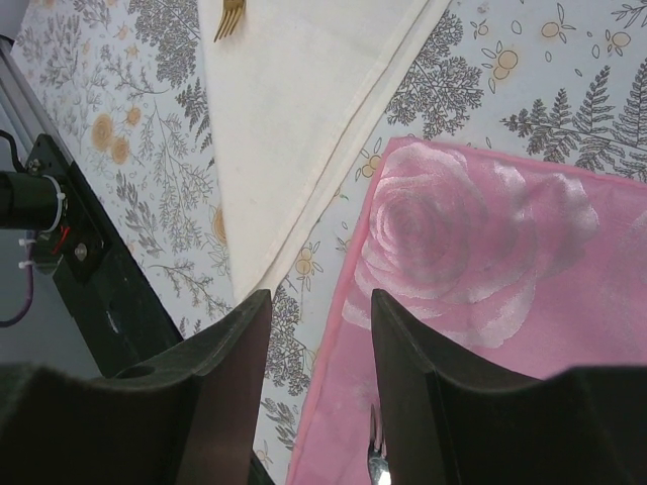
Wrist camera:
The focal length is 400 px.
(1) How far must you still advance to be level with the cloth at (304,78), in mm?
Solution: 204 millimeters
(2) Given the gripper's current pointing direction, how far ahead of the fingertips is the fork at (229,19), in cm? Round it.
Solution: 27 centimeters
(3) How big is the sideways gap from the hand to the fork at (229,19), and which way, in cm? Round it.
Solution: Left: 8 centimeters
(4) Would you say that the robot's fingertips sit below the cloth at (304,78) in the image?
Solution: Yes
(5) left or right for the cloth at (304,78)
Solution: Left
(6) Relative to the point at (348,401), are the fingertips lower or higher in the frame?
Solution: Higher
